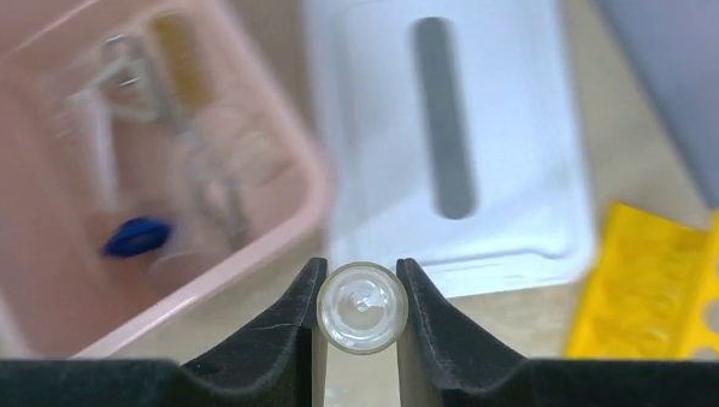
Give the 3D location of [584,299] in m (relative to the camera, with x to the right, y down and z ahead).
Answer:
(0.180, 0.077, 0.412)

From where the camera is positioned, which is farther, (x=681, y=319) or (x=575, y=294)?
(x=575, y=294)

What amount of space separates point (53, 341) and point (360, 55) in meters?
0.308

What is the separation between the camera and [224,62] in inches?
17.97

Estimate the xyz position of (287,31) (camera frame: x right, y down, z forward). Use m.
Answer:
(-0.063, -0.150, 0.462)

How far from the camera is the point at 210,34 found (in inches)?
18.05

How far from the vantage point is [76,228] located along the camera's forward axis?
1.369 feet

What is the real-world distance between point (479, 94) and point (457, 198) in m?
0.088

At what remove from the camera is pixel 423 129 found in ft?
1.412

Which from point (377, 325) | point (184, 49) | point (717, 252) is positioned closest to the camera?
point (377, 325)

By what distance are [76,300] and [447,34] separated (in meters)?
0.351

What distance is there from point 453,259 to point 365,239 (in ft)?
0.236

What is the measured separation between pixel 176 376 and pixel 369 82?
41.7 centimetres

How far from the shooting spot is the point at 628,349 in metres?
0.390

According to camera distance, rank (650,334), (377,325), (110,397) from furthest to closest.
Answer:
(650,334) > (377,325) > (110,397)

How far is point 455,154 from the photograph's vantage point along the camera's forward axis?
1.394 feet

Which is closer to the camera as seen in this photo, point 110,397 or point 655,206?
point 110,397

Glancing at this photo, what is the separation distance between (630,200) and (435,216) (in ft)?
0.535

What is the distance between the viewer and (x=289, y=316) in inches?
3.92

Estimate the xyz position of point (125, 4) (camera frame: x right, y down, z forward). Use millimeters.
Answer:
(-200, -170, 452)

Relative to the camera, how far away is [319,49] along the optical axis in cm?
44.8

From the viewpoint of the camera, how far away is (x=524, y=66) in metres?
0.430

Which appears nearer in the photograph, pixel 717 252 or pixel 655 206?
pixel 717 252
